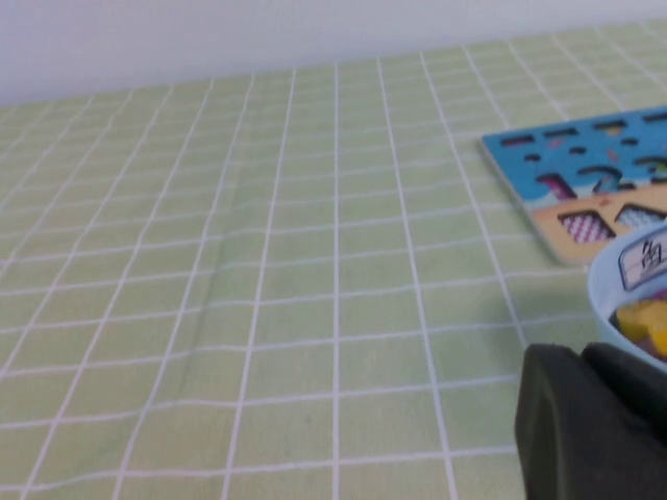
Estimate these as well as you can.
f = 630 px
Can you tell how far pixel [121, 307] is from the camera? I need it in inches. No need to be exact.
16 inches
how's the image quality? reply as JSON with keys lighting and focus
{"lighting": "soft and fairly even", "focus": "slightly soft"}
What's the z-distance of the blue bowl near [615, 273] from the camera? I need it in inches. No need to be exact.
12 inches
Now find how far pixel [121, 307] is from the blue bowl near [615, 273]. I need it in inches. No need to be exact.
11 inches
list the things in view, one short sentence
A gridded surface, a blue and tan board with cutouts, a light blue bowl with colorful pieces in it, and part of a dark gripper.
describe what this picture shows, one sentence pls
A wrist-camera view of a mostly empty pale surface with a grid of light lines, with a blue and tan puzzle-like board, a light blue bowl holding colorful pieces, and a dark gripper part along the right side.
